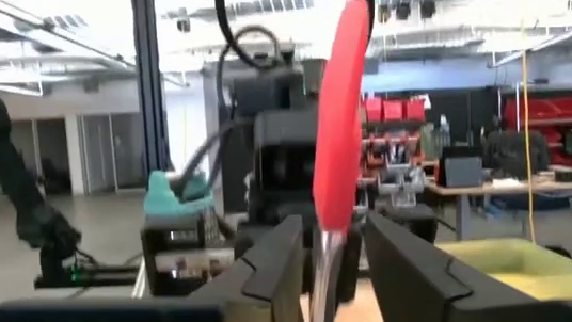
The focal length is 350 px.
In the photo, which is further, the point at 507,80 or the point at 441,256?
the point at 507,80

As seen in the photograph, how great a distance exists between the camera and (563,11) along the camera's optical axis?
3.930m

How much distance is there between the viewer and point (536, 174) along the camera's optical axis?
2.365 m

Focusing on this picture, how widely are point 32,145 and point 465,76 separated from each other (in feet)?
19.723

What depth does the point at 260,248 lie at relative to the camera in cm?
7.8

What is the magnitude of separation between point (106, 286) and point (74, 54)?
4.772 m

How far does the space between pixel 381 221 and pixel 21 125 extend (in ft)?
19.707

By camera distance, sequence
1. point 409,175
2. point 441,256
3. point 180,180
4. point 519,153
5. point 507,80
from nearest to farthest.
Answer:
point 441,256 → point 180,180 → point 409,175 → point 519,153 → point 507,80

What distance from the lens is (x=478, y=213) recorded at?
334.7cm

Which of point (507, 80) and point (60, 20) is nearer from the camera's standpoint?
point (60, 20)

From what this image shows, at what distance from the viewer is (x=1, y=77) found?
4.705 meters

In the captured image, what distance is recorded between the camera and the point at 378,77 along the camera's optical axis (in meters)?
4.588

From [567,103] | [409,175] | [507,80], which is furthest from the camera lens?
[507,80]

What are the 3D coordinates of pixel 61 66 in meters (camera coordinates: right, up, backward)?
(-2.975, 1.252, -4.684)

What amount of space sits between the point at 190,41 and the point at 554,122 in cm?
450.0

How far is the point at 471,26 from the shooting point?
4182 millimetres

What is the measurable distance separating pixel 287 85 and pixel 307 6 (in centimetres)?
402.1

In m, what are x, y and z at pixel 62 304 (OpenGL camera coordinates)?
(-0.023, -0.015, -0.035)

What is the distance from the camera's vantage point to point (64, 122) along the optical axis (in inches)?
191.04

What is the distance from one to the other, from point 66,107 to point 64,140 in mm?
460

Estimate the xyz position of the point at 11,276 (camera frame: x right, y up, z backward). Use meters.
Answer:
(-2.388, -1.009, -3.044)

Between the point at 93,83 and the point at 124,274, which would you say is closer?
the point at 124,274

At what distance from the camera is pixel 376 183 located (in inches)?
88.15
